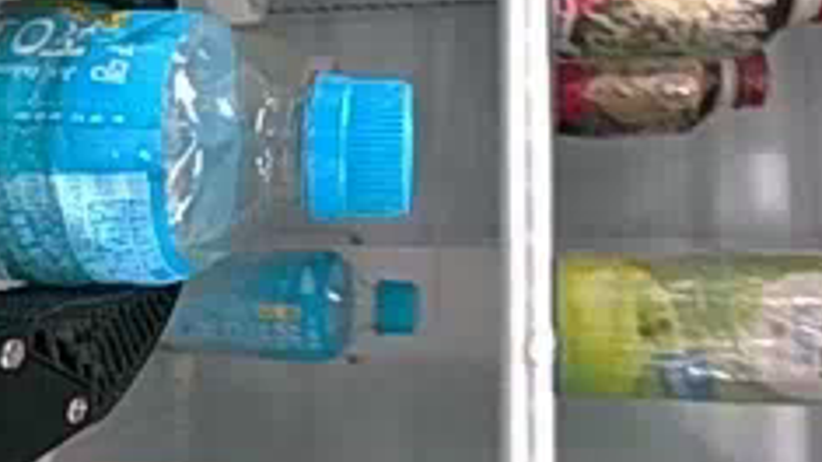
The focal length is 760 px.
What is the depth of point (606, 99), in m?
0.45
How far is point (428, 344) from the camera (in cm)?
57.4
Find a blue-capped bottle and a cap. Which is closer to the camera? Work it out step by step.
Blue-capped bottle: at (285, 306), depth ≈ 41.5 cm
Cap: at (358, 113), depth ≈ 16.6 cm
Comparison: 16.6 < 41.5
Closer: cap
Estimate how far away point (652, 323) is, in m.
0.28
